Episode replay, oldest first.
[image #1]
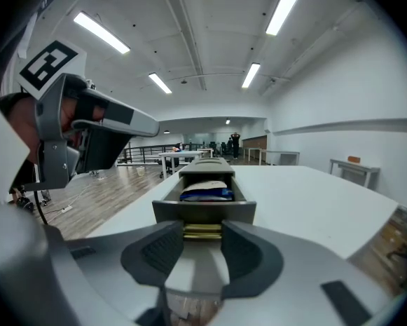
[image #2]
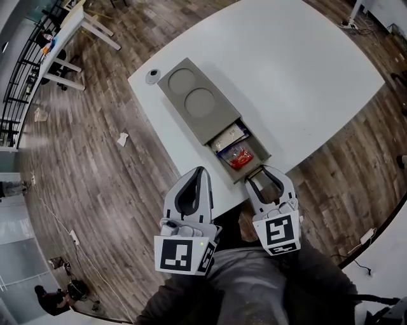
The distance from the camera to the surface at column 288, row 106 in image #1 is 2.63 m.
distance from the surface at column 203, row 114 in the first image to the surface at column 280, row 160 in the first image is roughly 3.60 m
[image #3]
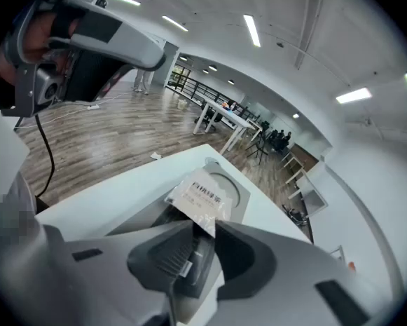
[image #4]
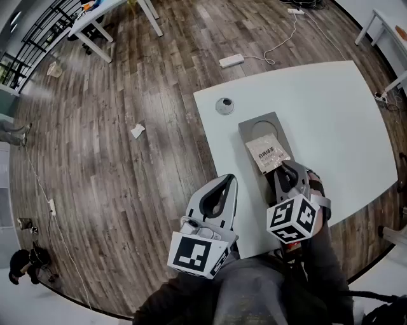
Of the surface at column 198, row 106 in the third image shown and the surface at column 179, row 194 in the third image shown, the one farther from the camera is the surface at column 198, row 106 in the third image shown.
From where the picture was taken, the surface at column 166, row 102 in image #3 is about 3.02 m away.
